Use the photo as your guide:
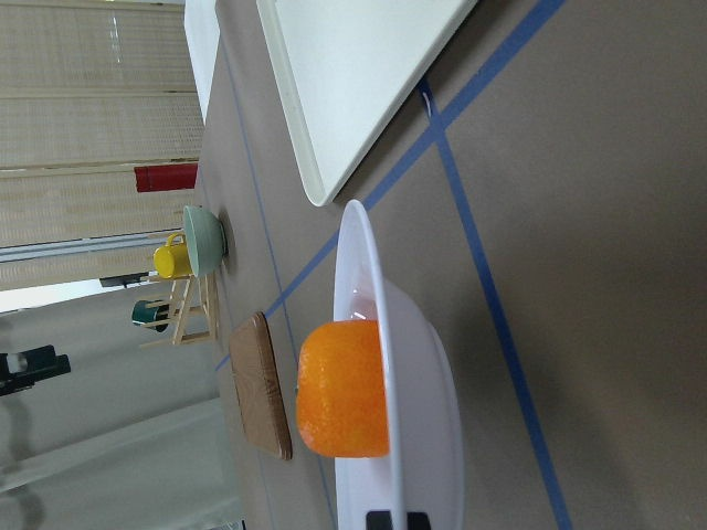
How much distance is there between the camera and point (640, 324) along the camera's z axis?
0.622 ft

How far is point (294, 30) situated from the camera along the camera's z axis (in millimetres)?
459

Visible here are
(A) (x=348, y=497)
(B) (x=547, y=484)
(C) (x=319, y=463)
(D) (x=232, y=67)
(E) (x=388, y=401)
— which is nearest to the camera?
(E) (x=388, y=401)

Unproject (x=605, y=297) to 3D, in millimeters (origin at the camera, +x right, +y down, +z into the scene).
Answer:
(99, 14, 202)

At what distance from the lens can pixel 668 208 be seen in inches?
6.81

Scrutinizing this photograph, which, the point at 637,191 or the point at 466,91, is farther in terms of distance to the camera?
the point at 466,91

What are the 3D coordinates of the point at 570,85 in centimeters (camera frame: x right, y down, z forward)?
(8.5, -7.0, 20.2)

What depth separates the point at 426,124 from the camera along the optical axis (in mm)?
296

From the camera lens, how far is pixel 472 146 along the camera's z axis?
262mm

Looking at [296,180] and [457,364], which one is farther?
[296,180]

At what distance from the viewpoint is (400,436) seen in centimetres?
14.8

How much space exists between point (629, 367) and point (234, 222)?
714 mm

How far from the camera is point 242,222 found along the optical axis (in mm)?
783

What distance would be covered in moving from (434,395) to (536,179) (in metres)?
0.113

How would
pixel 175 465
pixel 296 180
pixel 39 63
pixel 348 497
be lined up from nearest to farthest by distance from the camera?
pixel 348 497, pixel 296 180, pixel 175 465, pixel 39 63

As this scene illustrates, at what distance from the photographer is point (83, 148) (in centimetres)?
194.9

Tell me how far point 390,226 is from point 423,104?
90 millimetres

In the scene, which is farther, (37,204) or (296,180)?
(37,204)

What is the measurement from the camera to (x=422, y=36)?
0.283 meters

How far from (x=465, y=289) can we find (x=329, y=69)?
0.220 meters

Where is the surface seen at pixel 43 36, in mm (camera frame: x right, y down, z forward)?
(-1246, -908, 2035)

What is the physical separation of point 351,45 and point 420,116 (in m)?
0.100

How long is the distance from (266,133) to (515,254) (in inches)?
16.47
